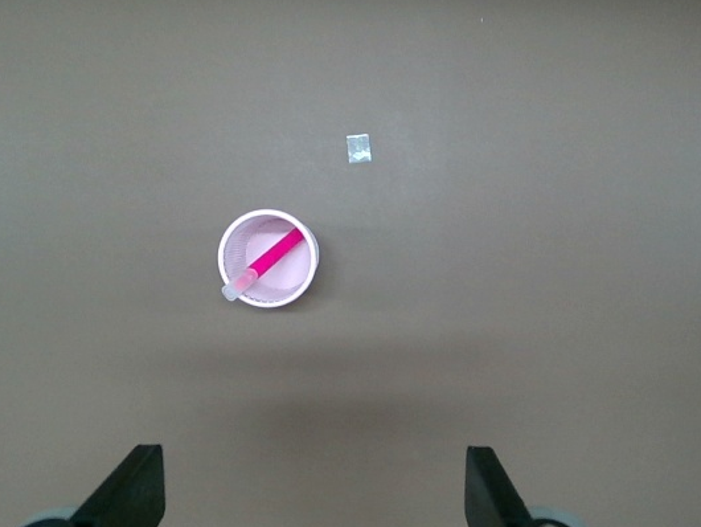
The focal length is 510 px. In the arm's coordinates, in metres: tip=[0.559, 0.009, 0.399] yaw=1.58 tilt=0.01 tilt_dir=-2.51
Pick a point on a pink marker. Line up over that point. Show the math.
Pink marker: at (279, 250)
Going straight down, the gripper lands at: (342, 291)
Error right in the picture ≈ -0.061 m
Error up in the picture ≈ 0.049 m
Picture right, in the arm's axes = (cos(yaw), sin(yaw)) = (cos(1.58), sin(1.58)) = (-0.009, 1.000)
Picture up, in the arm's axes = (-sin(yaw), cos(yaw)) = (-1.000, -0.009)
Move = error right × picture right + error up × picture up = -0.061 × (-0.009, 1.000) + 0.049 × (-1.000, -0.009) = (-0.048, -0.061) m
Goal = tip + move = (0.559, 0.009) + (-0.048, -0.061) = (0.511, -0.052) m
Distance to move = √((-0.048)² + (-0.061)²) = 0.078 m
Lined up before the move (within 0.02 m)? 0.078 ≥ 0.02, so no
